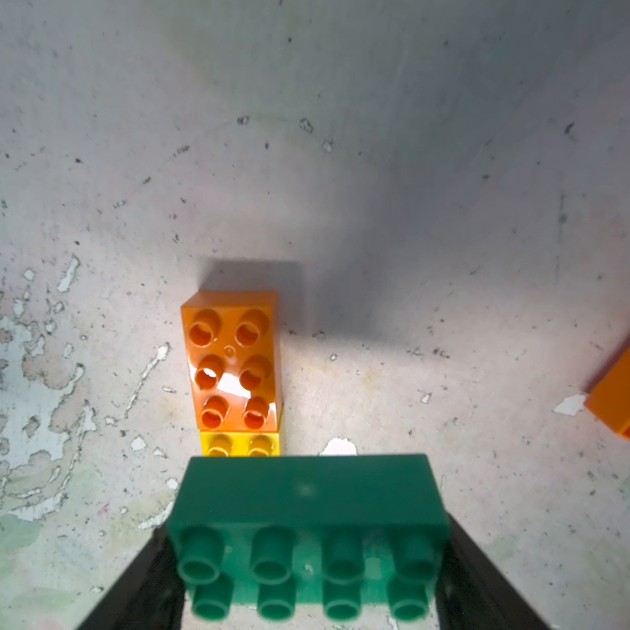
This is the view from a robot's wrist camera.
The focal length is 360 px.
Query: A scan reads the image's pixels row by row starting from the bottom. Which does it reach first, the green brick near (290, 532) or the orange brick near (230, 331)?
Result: the green brick
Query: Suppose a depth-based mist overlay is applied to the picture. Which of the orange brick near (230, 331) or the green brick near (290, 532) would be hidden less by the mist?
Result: the green brick
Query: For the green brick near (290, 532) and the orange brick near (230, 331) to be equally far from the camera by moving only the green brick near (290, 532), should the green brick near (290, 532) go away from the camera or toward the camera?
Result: away from the camera
